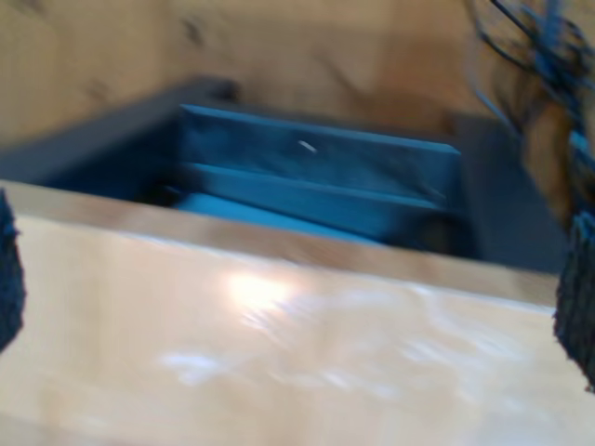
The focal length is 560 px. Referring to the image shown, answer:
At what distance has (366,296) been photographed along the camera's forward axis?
29.5 centimetres

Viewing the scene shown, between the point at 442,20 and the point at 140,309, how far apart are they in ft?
1.031

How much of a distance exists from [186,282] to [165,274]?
0.012m

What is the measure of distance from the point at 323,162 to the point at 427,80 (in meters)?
0.112

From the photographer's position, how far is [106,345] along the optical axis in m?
0.331

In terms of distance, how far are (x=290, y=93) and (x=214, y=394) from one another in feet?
0.871

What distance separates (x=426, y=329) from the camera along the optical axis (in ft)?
0.973

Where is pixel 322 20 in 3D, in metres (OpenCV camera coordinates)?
(0.014, -0.163, 0.463)

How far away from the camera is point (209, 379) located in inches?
12.93

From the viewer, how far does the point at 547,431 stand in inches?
12.12

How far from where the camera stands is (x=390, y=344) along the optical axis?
0.303m

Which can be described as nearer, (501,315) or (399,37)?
(501,315)

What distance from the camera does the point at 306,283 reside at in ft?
0.975

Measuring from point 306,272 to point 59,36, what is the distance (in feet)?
1.174

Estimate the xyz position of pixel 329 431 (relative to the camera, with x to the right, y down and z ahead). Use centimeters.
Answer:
(1.5, 12.2, 32.9)

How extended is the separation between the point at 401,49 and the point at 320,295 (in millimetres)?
250

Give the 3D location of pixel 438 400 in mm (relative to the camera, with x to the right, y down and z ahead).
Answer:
(73, 98, 312)

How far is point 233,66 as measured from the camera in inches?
19.21

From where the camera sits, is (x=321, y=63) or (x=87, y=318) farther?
(x=321, y=63)

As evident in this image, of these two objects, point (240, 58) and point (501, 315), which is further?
point (240, 58)

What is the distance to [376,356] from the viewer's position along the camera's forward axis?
0.307m
